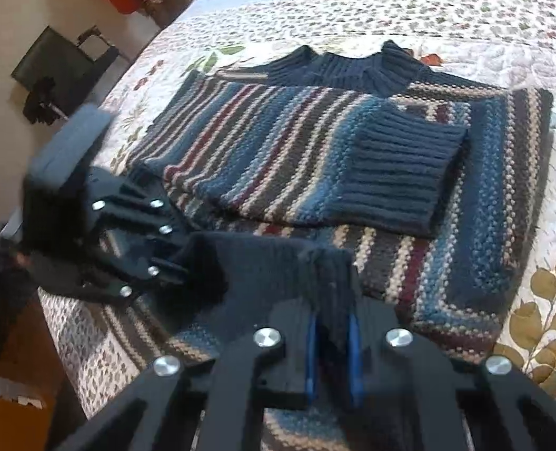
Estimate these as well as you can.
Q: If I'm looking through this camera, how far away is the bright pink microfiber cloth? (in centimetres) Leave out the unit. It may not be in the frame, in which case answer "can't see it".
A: can't see it
